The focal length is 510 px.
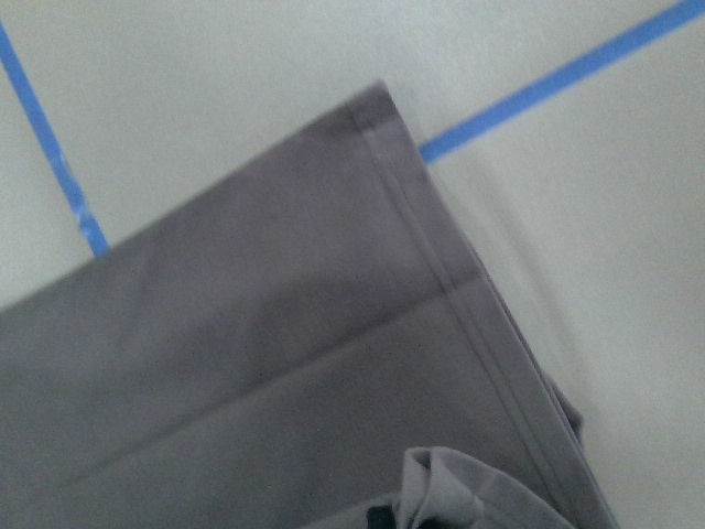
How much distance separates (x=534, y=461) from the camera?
0.239m

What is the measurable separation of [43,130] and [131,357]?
0.135 metres

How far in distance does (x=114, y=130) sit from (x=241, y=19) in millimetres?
90

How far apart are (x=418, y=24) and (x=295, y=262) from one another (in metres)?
0.131

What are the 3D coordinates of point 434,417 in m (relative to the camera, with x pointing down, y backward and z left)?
(0.075, -0.246, -0.039)

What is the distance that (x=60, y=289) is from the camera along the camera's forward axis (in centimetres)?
28.0

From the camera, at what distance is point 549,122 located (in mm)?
239

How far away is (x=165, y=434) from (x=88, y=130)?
0.169 meters

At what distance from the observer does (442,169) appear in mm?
246

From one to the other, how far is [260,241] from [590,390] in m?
0.174

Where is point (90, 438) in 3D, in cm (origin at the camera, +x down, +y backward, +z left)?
(9.5, -27.7, 14.3)

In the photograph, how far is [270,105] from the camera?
10.18 inches

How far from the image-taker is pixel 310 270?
0.832 ft

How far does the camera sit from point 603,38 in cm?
23.4

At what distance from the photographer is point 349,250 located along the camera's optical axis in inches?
9.87

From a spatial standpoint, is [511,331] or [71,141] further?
[71,141]

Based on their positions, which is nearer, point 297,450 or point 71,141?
point 297,450

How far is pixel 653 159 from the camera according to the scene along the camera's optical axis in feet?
0.761

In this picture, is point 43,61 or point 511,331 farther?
point 43,61

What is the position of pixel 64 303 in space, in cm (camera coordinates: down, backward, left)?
(2.2, -27.9, 15.9)

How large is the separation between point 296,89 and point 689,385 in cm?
23.2
